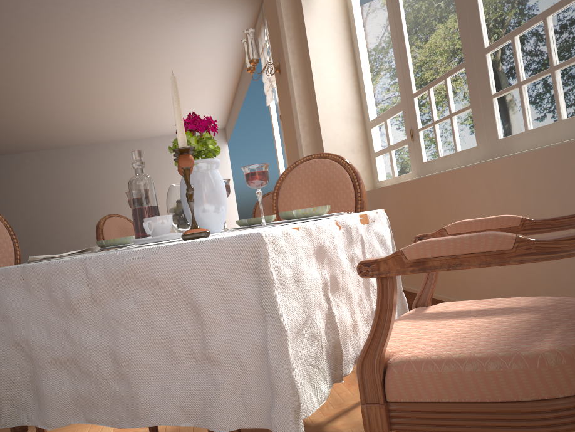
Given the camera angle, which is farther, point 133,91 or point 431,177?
point 133,91

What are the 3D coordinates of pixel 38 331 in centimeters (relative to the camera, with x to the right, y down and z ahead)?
(-47, 22, 104)

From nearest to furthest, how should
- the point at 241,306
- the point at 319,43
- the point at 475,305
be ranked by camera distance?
the point at 241,306 < the point at 475,305 < the point at 319,43

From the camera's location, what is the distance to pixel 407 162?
11.8ft

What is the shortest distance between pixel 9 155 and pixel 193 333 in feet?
62.0

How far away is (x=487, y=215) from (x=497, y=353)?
1.63 meters

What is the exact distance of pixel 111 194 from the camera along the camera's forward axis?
59.1ft

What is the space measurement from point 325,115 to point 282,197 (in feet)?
7.06

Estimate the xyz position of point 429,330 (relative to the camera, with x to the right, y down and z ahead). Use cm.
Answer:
(28, 22, 110)

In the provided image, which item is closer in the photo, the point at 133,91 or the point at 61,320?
the point at 61,320

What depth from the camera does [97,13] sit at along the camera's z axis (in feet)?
26.0

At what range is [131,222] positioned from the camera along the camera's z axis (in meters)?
4.49

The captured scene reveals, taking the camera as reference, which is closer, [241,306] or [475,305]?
[241,306]

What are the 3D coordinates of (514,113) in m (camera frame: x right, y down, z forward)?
(0.97, -0.44, 2.38)

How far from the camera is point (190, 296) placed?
2.94 ft

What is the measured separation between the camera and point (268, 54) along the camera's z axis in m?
8.00

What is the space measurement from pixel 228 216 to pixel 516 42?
654 inches

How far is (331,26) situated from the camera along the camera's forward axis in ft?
13.9

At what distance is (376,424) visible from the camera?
94 cm

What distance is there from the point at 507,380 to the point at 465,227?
0.52 m

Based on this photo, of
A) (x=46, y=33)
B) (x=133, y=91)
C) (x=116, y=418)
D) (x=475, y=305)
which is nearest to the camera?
(x=116, y=418)

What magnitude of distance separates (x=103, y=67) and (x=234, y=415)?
10.5m

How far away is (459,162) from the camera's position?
2892 mm
